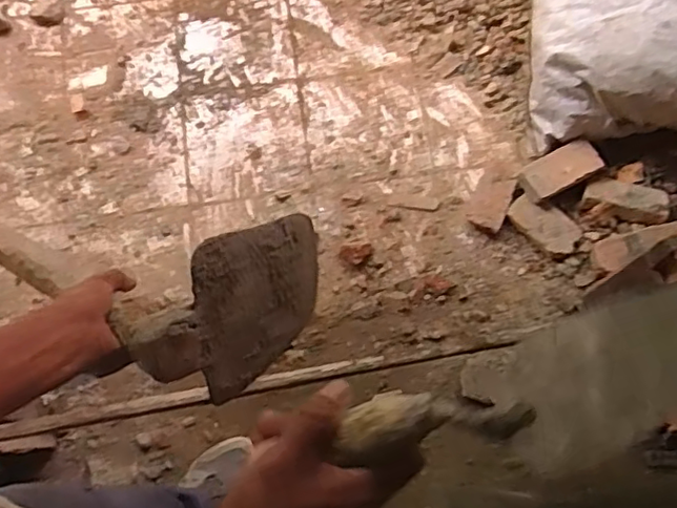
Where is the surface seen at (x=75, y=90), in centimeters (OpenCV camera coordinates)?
(-65.3, -40.6, 156.5)

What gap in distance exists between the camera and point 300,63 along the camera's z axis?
1.577m

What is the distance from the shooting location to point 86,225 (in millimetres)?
1480

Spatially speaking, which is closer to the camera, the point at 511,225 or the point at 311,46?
the point at 511,225

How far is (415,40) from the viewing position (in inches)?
62.06

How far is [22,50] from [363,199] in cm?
94.8

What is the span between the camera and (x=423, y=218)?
1.459 meters

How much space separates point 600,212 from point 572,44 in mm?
367

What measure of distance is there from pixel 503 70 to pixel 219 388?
4.016ft

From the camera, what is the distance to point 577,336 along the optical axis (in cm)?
35.6

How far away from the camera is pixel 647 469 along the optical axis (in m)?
1.259

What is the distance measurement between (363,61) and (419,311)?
2.113ft

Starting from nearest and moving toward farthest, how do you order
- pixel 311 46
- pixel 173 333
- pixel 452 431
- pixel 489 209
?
pixel 173 333, pixel 452 431, pixel 489 209, pixel 311 46

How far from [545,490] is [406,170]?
75.2 centimetres

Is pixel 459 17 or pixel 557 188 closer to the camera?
pixel 557 188

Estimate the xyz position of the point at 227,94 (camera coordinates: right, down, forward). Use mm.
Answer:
(-275, -395, 1564)

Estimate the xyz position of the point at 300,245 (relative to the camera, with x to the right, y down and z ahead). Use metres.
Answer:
(-0.039, -0.009, 0.637)

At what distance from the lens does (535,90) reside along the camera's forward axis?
4.579ft

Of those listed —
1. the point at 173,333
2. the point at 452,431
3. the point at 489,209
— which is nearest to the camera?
the point at 173,333

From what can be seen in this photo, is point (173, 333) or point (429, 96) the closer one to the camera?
point (173, 333)

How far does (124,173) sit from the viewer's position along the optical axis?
1.513 m

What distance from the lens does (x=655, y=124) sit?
4.521 ft

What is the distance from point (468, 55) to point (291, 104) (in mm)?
451
